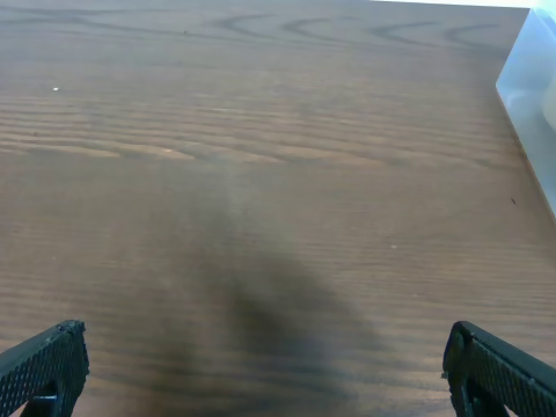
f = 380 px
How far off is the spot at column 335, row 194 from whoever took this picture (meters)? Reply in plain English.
The spot at column 335, row 194 appears at a camera distance of 0.297 m.

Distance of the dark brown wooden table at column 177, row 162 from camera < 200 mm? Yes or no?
No.

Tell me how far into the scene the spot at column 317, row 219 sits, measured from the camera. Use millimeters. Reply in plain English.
In camera coordinates, the spot at column 317, row 219 has a depth of 279 mm.

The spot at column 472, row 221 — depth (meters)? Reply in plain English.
The range from the camera to the spot at column 472, row 221 is 0.290 m.

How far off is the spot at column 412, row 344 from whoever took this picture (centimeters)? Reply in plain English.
In camera coordinates, the spot at column 412, row 344 has a depth of 22.4 cm.

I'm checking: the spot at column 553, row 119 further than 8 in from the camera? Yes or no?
Yes.

